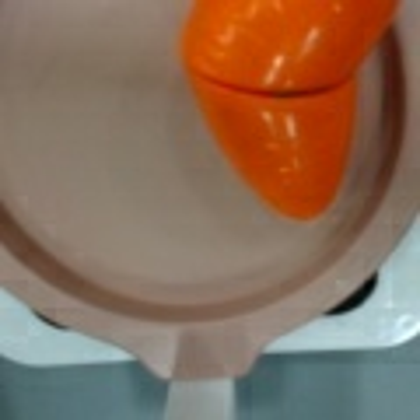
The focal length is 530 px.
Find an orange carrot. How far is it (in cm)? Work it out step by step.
Location: (281, 113)
Edge pixels: (182, 59), (356, 113)
Span in pixels = sqrt((356 - 182)^2 + (113 - 59)^2) = 182 px
Physical span: about 3.7 cm
Depth = focal length * physical span / span in pixels = 530 * 3.7 / 182 = 10.8 cm
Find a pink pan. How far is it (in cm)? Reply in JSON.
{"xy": [106, 176], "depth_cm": 14.5}
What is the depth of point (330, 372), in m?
0.226
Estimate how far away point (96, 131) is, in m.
0.140
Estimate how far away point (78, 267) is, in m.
0.157
